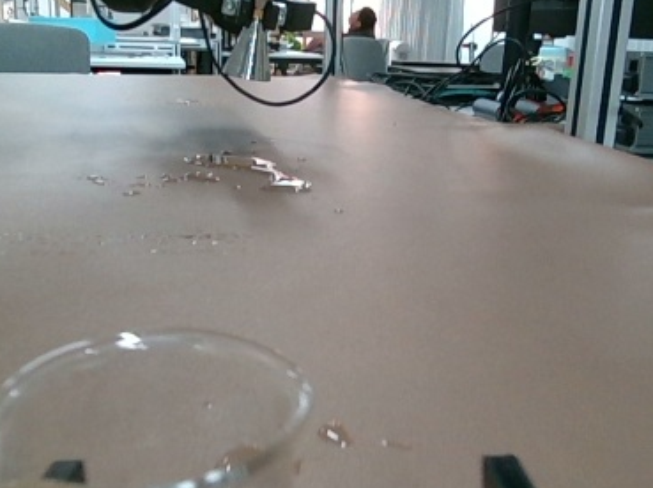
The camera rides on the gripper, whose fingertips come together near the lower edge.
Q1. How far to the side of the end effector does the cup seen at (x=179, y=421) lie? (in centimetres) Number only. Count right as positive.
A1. -3.7

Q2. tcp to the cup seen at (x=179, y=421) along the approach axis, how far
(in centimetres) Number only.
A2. 5.2

